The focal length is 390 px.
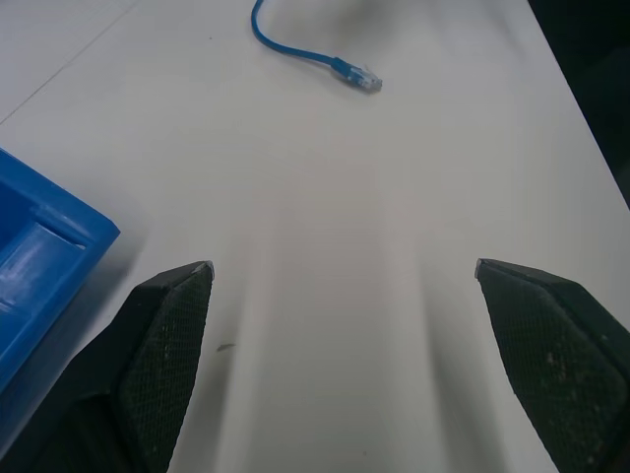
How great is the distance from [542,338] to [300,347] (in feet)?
0.308

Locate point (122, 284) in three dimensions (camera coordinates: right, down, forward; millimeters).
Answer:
(-83, 20, 167)

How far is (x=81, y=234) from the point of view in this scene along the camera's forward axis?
0.141 metres

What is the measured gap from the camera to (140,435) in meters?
0.060

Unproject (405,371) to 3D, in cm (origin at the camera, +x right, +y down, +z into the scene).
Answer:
(3.2, 4.8, 14.0)

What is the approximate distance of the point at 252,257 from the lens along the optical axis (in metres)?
0.179

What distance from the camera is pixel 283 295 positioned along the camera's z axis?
0.543ft

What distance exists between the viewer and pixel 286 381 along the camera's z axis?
14.2cm

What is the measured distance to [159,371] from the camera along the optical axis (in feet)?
0.221

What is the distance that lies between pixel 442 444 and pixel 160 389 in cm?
9.6

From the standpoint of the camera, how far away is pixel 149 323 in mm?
66

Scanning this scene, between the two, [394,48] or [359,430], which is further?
[394,48]

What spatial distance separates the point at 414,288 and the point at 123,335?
12.1 centimetres

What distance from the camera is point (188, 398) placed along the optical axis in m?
0.081

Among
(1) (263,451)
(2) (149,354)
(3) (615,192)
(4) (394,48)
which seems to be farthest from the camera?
(4) (394,48)

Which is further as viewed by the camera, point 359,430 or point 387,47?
point 387,47

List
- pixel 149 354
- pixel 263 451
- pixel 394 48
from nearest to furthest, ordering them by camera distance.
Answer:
pixel 149 354 < pixel 263 451 < pixel 394 48

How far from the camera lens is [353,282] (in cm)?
16.7

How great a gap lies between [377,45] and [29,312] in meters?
0.263

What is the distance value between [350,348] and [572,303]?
90mm

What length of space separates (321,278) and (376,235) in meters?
0.034

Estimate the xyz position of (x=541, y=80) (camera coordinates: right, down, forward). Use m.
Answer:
(0.145, -0.101, 0.245)

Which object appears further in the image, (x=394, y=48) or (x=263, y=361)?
(x=394, y=48)
